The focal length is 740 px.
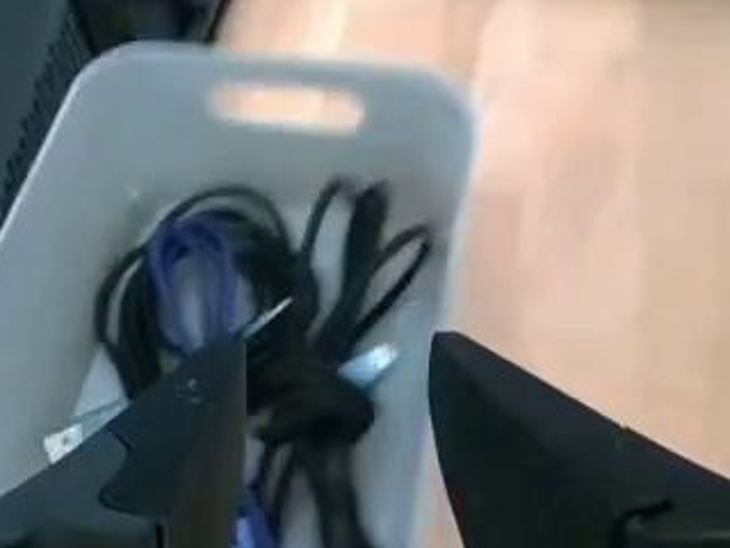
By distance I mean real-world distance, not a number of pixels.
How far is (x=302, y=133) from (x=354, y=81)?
0.03 metres

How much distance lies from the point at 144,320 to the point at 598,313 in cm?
16.7

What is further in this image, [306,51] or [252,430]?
[306,51]

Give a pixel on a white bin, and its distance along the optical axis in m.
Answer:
[288, 83], 0.257 m

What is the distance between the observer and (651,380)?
0.27 metres

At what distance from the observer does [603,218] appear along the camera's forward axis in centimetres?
30.8

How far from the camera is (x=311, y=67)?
251mm

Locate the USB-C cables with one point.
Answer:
(265,325)

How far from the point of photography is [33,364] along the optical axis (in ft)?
0.74

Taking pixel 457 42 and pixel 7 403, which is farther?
pixel 457 42

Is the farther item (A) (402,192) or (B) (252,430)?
(A) (402,192)

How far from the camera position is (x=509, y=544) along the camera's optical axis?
0.08m

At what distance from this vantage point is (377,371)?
0.831 ft

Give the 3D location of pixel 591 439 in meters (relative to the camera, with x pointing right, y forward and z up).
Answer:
(0.022, 0.075, -0.016)

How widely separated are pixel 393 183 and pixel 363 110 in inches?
1.11

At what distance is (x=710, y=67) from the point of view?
34.7cm

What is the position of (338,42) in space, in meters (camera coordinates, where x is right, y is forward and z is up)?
(-0.014, 0.359, 0.113)

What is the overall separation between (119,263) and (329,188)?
84 mm

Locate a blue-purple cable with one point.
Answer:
(197, 266)

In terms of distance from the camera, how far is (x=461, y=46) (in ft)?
1.17
